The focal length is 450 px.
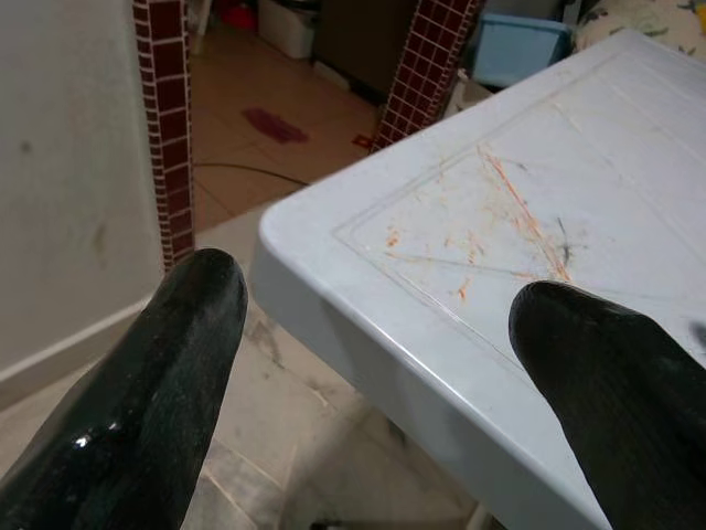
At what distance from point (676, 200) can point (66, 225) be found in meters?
0.753

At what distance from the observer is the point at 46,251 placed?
67.2cm

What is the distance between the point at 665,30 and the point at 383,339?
1249 mm

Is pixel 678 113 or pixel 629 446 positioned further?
pixel 678 113

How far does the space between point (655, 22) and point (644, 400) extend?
4.329 feet

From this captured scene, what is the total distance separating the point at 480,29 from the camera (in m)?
1.182

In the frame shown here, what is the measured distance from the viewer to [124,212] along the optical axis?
734mm

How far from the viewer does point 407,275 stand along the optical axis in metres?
0.203

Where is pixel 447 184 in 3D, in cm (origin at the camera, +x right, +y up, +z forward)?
(5.4, 4.4, 26.2)

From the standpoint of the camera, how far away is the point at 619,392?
0.068 meters

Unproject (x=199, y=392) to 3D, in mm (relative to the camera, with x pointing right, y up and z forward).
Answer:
(-26, -22, 73)

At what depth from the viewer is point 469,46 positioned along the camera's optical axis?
122.9 centimetres

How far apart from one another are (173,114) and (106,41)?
0.410ft

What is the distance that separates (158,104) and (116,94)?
0.173 ft

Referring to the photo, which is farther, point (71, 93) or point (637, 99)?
point (71, 93)

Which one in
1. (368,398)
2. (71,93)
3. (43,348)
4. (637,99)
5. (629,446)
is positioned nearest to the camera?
(629,446)

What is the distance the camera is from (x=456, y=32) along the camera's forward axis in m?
1.192

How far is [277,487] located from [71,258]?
52.1cm

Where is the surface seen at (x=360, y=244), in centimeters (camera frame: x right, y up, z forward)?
(0.2, 0.8, 21.0)

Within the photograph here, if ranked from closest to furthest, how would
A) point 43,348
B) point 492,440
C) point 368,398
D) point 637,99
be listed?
1. point 492,440
2. point 368,398
3. point 637,99
4. point 43,348

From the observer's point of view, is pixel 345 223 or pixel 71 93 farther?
pixel 71 93

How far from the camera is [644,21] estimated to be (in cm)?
105.6

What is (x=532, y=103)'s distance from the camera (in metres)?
0.387
